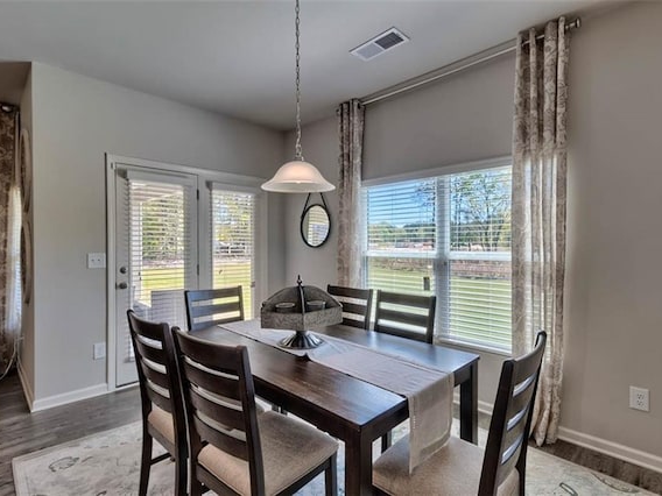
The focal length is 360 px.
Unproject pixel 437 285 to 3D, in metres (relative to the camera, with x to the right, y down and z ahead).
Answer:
(0.92, 0.33, 3.13)

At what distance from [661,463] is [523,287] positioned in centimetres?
119

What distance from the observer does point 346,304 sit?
2651 millimetres

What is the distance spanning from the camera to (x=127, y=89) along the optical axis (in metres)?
3.32

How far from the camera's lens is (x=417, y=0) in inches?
83.7

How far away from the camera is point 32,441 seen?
240 centimetres

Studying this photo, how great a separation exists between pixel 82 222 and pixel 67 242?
20 cm

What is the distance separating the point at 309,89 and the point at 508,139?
178 cm

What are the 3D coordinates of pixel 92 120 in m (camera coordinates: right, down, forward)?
(-2.06, -1.10, 3.13)

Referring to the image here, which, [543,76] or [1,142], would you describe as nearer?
[543,76]

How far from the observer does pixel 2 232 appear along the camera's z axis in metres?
4.12

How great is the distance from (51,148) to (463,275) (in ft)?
11.5

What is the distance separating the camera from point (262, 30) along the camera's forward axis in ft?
7.90

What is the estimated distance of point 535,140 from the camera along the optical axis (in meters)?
2.41

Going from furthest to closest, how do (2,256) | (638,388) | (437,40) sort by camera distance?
(2,256) → (437,40) → (638,388)

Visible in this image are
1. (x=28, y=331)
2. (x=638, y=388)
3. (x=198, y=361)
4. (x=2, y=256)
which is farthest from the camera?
(x=2, y=256)

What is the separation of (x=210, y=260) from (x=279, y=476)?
9.61 ft

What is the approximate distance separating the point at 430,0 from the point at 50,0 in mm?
2221

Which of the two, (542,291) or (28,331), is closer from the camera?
(542,291)

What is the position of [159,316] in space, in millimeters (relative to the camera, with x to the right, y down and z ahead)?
(-1671, 664, 3524)

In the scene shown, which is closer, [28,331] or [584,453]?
[584,453]

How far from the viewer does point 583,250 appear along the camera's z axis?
7.64 ft

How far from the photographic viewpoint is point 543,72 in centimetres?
241
